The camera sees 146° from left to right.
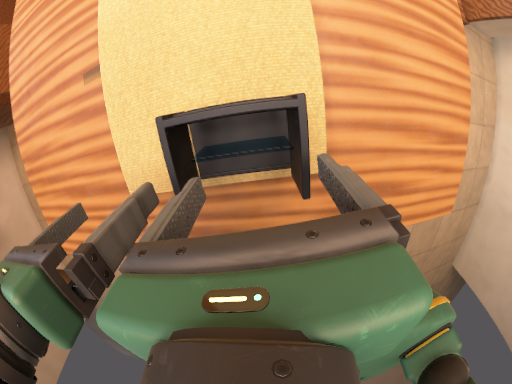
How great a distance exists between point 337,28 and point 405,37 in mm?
154

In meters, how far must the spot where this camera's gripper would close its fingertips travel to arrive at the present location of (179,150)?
0.113

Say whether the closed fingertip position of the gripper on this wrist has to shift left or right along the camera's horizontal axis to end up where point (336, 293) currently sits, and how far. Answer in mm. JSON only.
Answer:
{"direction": "right", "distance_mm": 17}

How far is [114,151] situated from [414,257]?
2.412 m

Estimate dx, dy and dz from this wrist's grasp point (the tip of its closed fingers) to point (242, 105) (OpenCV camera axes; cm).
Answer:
(-1.6, -7.1, 0.0)

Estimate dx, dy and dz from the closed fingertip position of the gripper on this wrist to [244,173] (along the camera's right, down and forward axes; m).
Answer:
(-0.022, -0.017, 0.148)

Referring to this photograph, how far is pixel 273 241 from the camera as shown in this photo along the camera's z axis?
6.9 centimetres

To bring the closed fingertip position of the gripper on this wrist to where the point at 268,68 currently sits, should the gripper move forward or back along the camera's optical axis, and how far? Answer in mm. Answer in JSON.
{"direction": "forward", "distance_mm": 77}

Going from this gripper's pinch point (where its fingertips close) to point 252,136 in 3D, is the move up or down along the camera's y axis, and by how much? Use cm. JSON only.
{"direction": "up", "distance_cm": 7.3}

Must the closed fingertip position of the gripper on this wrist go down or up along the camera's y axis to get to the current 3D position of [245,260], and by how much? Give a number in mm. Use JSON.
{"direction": "down", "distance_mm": 36}

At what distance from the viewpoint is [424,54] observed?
23.5cm

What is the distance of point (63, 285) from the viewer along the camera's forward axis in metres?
0.066

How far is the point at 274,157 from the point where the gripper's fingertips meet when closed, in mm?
147

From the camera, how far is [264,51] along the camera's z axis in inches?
9.85

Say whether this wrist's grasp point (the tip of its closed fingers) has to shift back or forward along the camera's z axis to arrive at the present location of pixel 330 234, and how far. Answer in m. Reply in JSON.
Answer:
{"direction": "back", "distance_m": 0.120}

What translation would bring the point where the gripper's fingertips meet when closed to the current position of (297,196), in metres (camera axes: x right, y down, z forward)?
(0.074, 0.022, 0.183)

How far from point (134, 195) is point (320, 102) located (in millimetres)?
285

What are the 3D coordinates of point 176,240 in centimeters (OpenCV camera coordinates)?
(-3.4, 2.1, 8.0)

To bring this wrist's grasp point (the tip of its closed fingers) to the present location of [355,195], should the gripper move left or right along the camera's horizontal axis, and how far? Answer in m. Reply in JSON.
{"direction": "right", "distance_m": 0.052}

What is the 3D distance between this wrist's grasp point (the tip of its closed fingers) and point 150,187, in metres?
0.102
